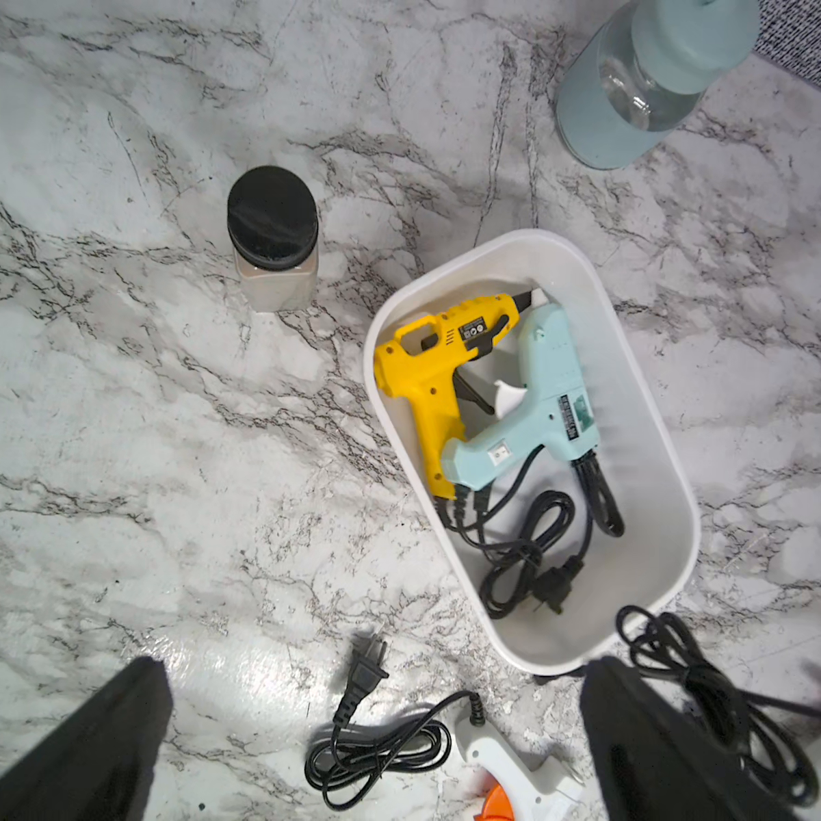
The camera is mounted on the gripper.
Would a small leftward step of the gripper, as seen by the wrist camera, shrink its side-to-side gap to the plug at [551, 585]? Answer in JSON. -> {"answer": "no"}
Turn this picture upside down. Is the teal glue gun at [551, 420] then on the right or left of the yellow glue gun at [414, 378]? Answer in JSON. -> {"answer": "left"}
If the camera swivels sideways, in which direction, right or left, is the white storage box at [637, 568] lost before it is ever centred? Answer in JSON. -> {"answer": "left"}
If you cut the picture in two and binned the half without the plug at [551, 585], which half, right or left, did you bin? Answer in JSON. -> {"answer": "left"}
Which vertical edge of the picture, left or right, is furthest from the white storage box at [637, 568]? Answer in JSON. -> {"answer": "left"}
Reading the photo as a north-up map, which of the plug at [551, 585] or the yellow glue gun at [414, 378] would you reach first when walking in from its northern edge? Answer in JSON. -> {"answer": "the yellow glue gun"}
